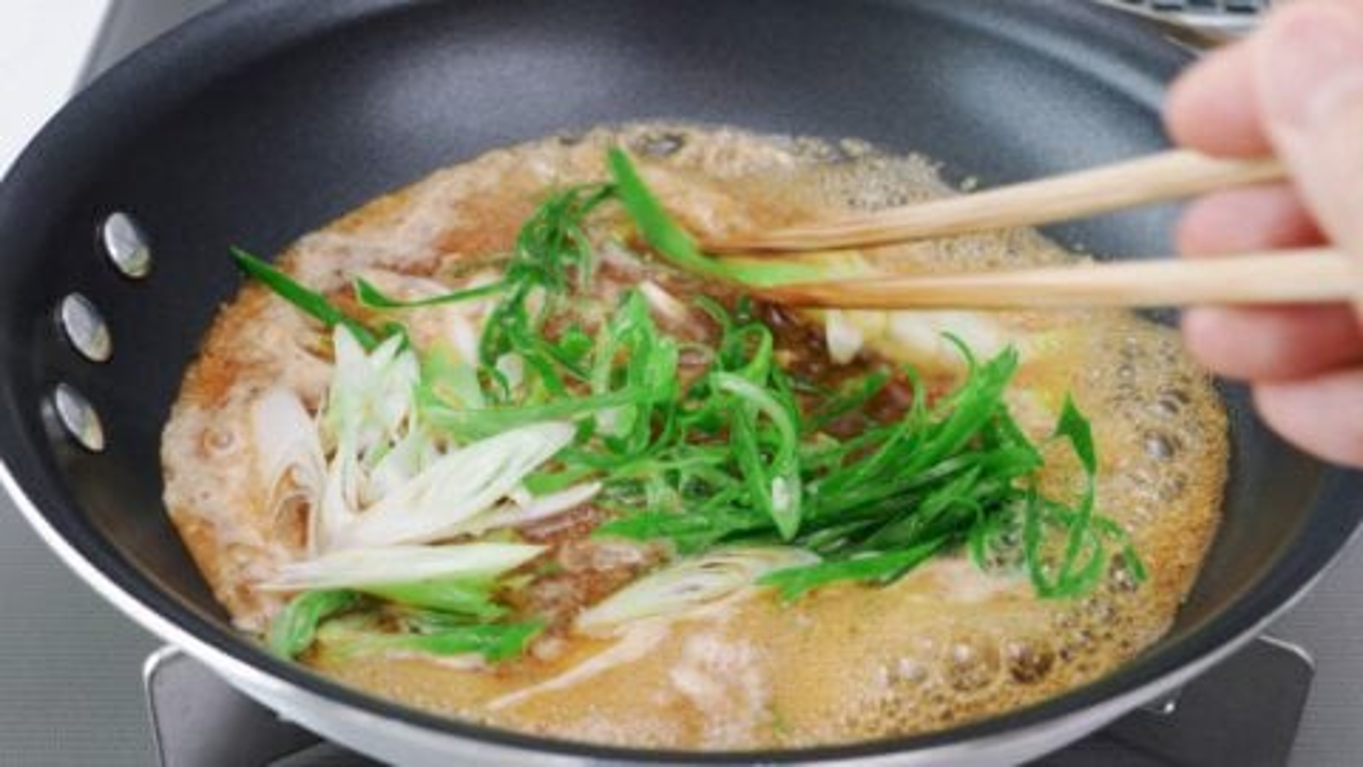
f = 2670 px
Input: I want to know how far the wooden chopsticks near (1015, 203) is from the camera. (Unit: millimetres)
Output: Maybe 481 mm.
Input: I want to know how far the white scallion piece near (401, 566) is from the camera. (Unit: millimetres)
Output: Maybe 513 mm.
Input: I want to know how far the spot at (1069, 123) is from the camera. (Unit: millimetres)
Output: Maybe 618 mm.
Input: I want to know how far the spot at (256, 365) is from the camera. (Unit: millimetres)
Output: Maybe 573 mm.
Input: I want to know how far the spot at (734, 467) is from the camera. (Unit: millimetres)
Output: Maybe 533 mm.
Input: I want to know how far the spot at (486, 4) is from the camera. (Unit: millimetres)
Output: Maybe 635 mm.
